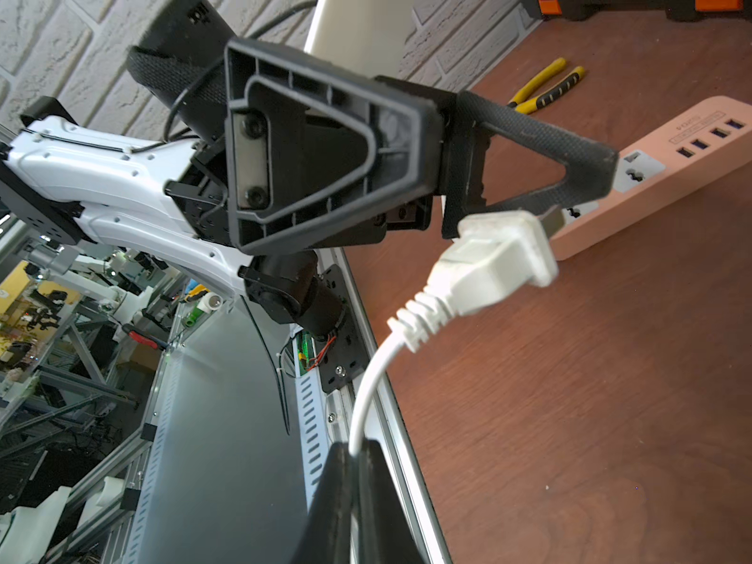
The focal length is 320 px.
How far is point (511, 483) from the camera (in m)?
0.235
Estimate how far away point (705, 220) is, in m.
0.236
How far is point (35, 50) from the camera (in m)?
0.464
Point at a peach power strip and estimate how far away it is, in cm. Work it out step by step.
Position in the image: (712, 139)
Opposite edges: (637, 141), (670, 203)
Span in pixels = √((670 - 637)² + (203 - 141)²) = 70 px
True span ≈ 5.8 cm
Distance from the camera = focal length × true span / span in pixels = 320 × 5.8 / 70 = 26.5 cm
